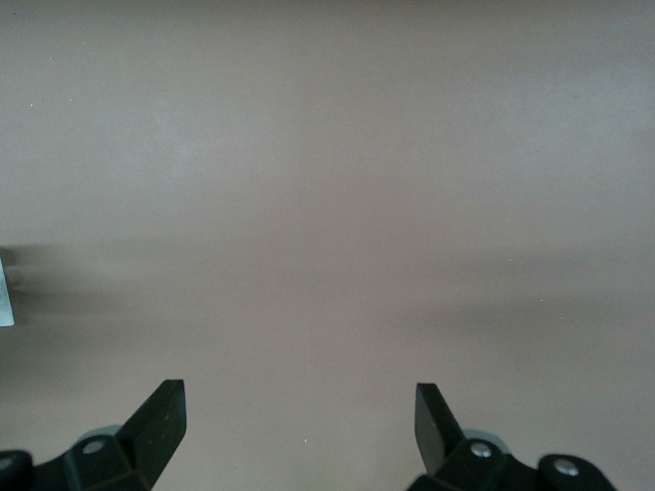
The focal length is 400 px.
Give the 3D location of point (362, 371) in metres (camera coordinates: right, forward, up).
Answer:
(0.051, 0.612, -0.193)

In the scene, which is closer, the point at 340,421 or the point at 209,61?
the point at 209,61

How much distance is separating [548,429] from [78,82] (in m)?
0.875

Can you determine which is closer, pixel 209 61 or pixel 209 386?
pixel 209 61

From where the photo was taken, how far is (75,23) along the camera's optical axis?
1.790ft

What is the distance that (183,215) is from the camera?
0.583 meters

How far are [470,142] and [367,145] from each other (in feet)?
0.470

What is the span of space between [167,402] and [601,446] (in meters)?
0.731

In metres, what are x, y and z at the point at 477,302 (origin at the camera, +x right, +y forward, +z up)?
(0.219, 0.589, -0.082)

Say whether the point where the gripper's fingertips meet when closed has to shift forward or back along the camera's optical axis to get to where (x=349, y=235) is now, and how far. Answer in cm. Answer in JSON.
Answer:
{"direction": "forward", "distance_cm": 41.6}

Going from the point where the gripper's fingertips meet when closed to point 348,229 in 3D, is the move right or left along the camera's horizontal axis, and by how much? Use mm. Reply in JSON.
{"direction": "right", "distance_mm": 37}

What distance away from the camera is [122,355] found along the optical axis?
62.1 centimetres

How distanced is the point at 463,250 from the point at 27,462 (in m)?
0.546

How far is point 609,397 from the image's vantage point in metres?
0.604

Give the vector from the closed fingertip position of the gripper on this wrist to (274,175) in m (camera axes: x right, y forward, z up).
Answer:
(-0.069, 0.405, 0.163)

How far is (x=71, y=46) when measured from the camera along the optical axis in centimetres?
55.1

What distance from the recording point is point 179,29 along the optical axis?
0.542 metres

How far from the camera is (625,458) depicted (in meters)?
0.619

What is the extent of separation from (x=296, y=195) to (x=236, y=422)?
37.6 centimetres

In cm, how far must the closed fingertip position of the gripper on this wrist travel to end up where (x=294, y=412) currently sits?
50.8

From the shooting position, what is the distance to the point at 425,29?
20.93 inches

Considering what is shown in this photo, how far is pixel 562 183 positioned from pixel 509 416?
14.34 inches

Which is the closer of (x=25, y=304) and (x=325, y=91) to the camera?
(x=325, y=91)

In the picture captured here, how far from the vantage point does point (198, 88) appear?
0.553 m

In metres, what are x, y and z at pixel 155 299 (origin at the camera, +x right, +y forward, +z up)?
(-0.268, 0.605, -0.080)
